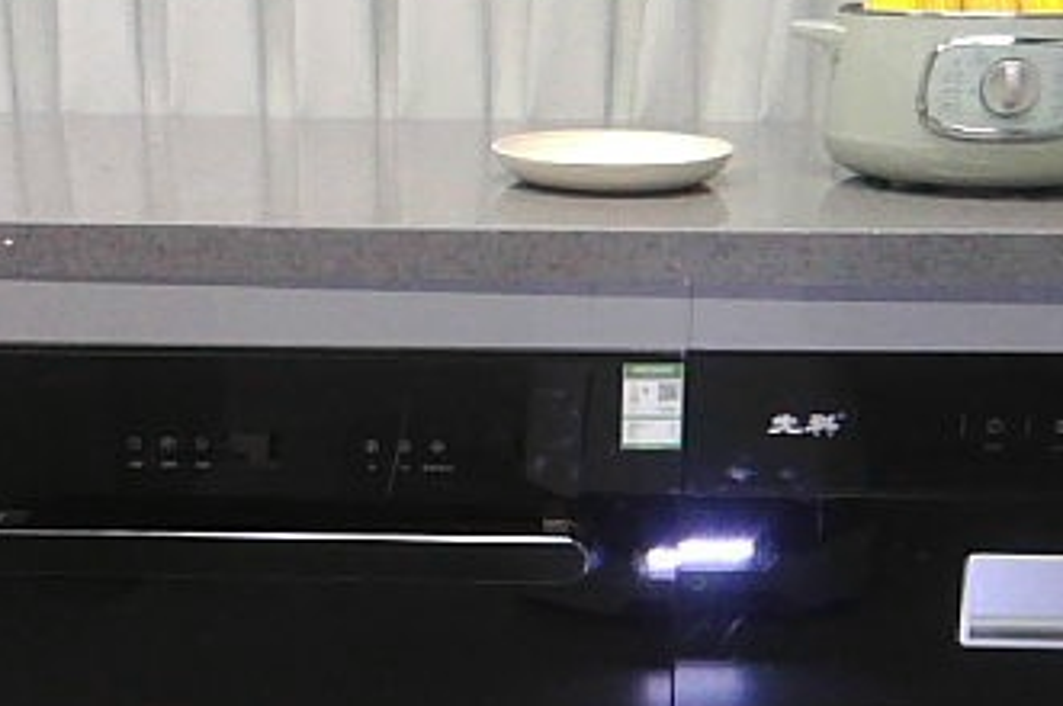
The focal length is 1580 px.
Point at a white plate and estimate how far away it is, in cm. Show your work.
Location: (547, 165)
Edges: (499, 160), (727, 160)
Size in pixels = 727 - 499 = 228 px
Physical size: about 17.6 cm
Distance from the camera = focal length * physical size / size in pixels = 1580 * 17.6 / 228 = 122.0 cm
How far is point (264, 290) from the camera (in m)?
1.122
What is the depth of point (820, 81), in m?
1.663
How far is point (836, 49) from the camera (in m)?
1.266
